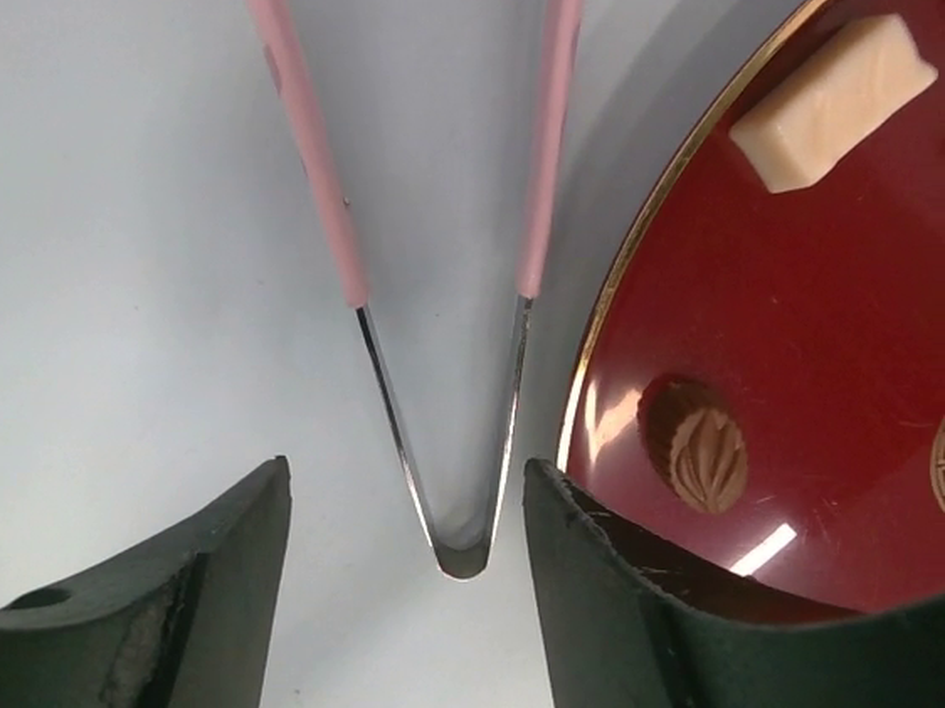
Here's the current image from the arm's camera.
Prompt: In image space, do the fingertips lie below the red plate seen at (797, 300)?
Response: Yes.

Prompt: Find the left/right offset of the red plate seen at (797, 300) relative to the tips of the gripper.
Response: 105 mm to the right.

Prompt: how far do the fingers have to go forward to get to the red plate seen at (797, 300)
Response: Roughly 49 mm.

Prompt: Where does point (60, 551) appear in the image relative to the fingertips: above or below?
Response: Below.

